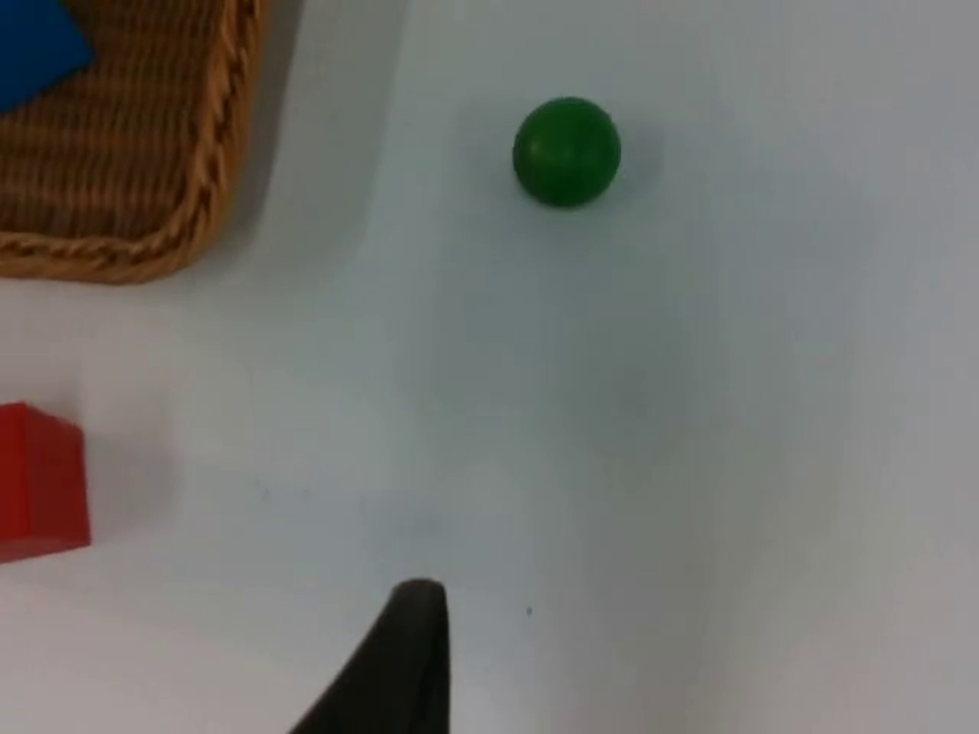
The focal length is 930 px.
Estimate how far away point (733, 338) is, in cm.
38.7
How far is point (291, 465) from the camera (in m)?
0.375
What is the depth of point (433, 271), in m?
0.397
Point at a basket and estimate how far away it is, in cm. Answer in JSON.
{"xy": [124, 184], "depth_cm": 39.2}
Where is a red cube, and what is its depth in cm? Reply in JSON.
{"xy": [39, 477], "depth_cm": 33.5}
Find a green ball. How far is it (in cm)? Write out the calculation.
Position in the image: (566, 152)
Edges: (566, 97), (566, 207)
Apparent size = 207 - 97 = 110 px
Physical size ≈ 4.4 cm
Depth = focal length * physical size / apparent size = 930 * 4.4 / 110 = 37.2 cm
